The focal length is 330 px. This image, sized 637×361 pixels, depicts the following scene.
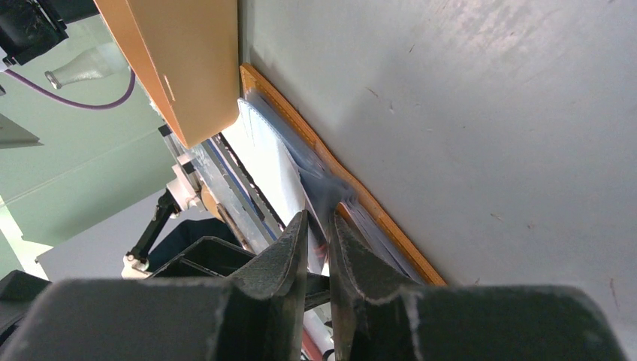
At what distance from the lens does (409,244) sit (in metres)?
0.123

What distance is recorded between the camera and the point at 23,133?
946 mm

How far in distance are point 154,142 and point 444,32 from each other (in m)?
1.876

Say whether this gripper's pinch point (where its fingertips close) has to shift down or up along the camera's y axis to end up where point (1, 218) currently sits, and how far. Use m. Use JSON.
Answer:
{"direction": "down", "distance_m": 0.159}

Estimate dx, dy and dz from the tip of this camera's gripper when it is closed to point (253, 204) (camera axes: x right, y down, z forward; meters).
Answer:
(-0.076, 0.010, 0.224)

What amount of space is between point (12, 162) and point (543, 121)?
184.4 cm

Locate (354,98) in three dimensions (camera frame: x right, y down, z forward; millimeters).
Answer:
(11, -27, 105)

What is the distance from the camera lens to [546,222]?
0.071 metres

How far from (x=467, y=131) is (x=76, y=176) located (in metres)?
1.949

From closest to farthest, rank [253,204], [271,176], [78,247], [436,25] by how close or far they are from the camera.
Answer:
[436,25] < [271,176] < [253,204] < [78,247]

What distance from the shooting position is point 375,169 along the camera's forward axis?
0.118 meters

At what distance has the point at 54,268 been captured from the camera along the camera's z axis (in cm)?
173.0

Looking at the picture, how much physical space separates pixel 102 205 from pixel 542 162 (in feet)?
7.235

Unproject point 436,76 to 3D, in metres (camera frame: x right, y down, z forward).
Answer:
(0.026, -0.024, 0.074)

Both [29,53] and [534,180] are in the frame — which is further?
[29,53]

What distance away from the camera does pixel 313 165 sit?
0.143m

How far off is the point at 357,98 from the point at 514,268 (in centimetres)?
6.7

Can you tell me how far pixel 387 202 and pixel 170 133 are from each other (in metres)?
0.832

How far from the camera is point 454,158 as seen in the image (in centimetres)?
8.3

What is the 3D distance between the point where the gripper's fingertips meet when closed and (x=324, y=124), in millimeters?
43

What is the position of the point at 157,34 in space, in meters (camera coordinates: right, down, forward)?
(-0.058, -0.052, 0.114)

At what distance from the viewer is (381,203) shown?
129 mm

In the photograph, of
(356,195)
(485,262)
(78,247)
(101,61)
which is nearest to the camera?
(485,262)

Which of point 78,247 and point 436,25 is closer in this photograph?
point 436,25

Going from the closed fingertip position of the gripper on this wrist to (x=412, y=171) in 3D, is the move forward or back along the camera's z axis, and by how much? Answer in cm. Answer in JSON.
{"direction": "back", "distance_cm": 4.8}

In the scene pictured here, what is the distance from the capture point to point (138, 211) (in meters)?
1.963

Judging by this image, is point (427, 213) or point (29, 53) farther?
point (29, 53)
